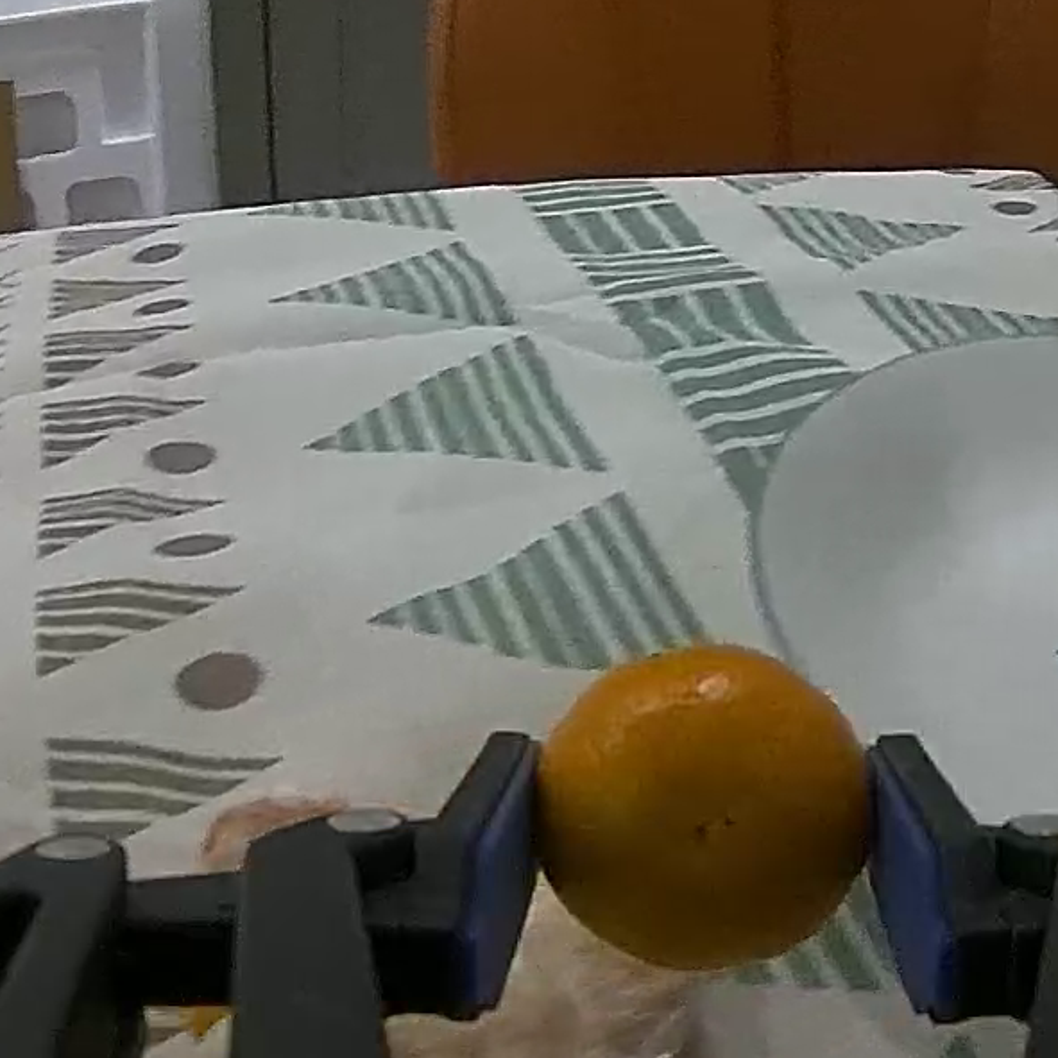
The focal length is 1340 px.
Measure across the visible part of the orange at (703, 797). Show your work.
Actual span ~ 3.5 cm
Edges: (703, 645), (703, 969)
Span in the image = 969 - 645 = 324 px
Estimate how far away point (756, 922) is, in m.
0.133
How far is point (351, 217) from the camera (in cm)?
47.9
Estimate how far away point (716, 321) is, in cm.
42.3
